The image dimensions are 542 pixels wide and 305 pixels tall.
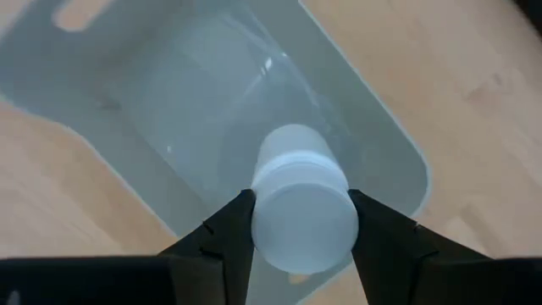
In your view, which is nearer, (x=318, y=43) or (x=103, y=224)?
(x=318, y=43)

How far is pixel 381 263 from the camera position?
74 millimetres

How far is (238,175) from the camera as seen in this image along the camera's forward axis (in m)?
0.217

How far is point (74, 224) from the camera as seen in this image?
0.229 m

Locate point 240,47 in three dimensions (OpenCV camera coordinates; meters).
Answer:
(-0.024, -0.078, 0.200)

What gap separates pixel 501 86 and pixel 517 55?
24 millimetres

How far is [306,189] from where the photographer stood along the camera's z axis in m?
0.083

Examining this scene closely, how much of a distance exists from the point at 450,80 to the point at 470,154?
0.195ft

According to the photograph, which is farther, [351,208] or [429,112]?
[429,112]

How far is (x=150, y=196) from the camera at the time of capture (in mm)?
223

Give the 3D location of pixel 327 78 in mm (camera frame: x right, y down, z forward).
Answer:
(40, -55, 201)

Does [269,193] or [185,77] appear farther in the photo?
[185,77]

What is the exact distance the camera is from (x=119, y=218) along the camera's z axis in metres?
0.227

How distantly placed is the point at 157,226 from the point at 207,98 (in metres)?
0.114

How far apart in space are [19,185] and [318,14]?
275 mm

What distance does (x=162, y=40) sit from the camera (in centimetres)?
20.1

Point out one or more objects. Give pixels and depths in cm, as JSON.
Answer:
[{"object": "pill bottle", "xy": [301, 203], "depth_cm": 8.4}]

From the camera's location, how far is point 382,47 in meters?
0.199
